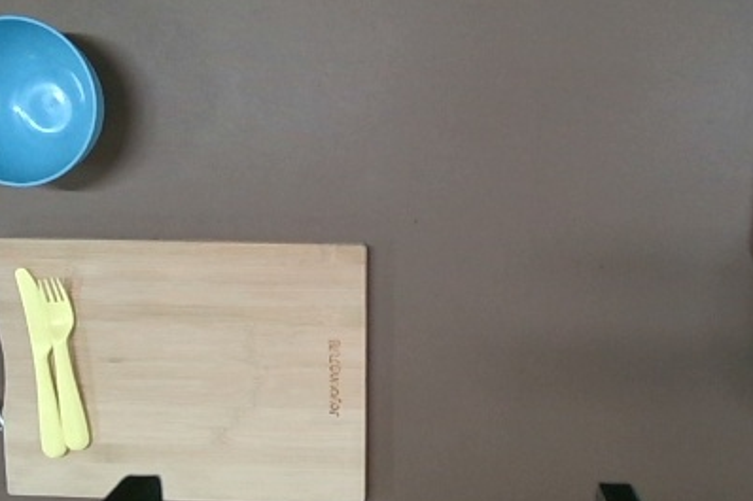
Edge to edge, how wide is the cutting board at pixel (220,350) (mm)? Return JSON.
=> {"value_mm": 323}
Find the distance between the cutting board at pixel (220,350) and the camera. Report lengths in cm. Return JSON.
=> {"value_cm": 64.5}
